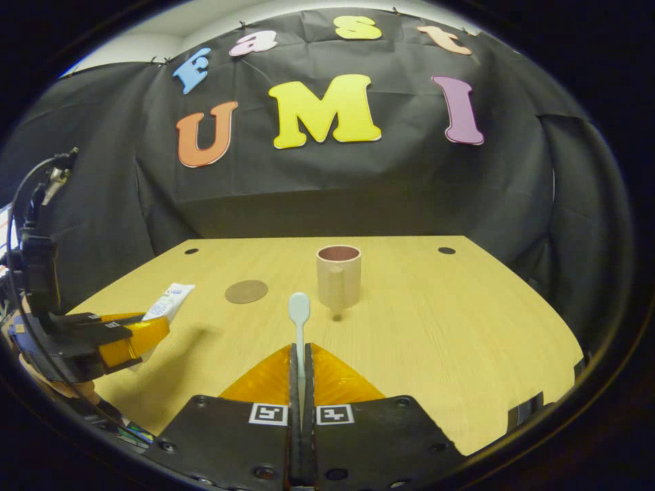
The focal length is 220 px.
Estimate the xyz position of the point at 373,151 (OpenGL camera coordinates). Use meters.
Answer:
(0.148, 0.329, -0.608)

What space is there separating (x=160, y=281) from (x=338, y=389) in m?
0.613

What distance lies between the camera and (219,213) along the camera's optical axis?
0.743 metres

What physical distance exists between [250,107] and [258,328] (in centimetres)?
80.0

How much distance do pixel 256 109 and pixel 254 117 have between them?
0.131ft

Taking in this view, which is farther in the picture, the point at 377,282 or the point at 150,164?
the point at 150,164

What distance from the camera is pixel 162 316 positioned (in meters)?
0.194

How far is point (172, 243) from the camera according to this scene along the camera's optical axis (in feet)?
2.635

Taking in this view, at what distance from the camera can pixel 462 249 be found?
1.900 feet

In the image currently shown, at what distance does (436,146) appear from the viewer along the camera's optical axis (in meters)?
0.556

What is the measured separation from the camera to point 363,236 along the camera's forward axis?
28.95 inches

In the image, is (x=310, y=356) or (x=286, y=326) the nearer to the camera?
(x=310, y=356)

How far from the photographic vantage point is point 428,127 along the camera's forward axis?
53.3 cm

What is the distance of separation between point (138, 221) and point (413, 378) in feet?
3.607

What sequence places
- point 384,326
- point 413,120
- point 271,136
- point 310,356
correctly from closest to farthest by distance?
point 310,356, point 384,326, point 413,120, point 271,136

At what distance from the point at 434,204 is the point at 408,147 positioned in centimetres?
22.4

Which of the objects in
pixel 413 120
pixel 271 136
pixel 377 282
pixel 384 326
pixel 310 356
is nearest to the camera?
pixel 310 356

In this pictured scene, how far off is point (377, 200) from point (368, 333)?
1.610 ft

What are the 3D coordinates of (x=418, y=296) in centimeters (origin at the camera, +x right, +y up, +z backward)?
(17.7, -11.0, -38.4)

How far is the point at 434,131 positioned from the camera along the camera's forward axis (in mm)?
533

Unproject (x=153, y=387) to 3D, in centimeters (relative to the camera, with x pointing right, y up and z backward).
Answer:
(-23.6, -22.6, -16.1)

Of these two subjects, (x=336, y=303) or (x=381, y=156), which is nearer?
(x=336, y=303)

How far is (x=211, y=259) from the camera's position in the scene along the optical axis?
0.607m
